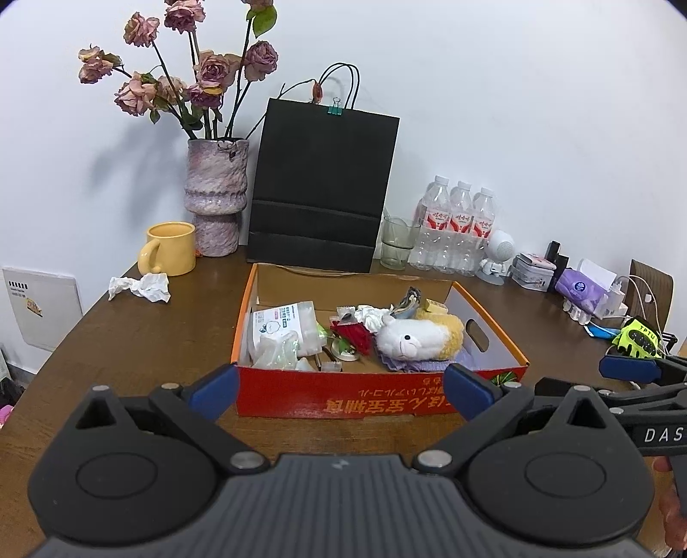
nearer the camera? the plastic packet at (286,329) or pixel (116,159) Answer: the plastic packet at (286,329)
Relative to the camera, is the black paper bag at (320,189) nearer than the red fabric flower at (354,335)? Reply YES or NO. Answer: NO
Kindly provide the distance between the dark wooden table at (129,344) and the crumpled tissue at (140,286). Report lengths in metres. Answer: 0.135 metres
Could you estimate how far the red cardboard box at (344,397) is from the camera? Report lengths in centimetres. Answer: 29.4 centimetres
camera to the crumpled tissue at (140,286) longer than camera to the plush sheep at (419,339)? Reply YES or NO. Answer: YES
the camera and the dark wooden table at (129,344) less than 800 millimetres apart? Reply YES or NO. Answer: YES
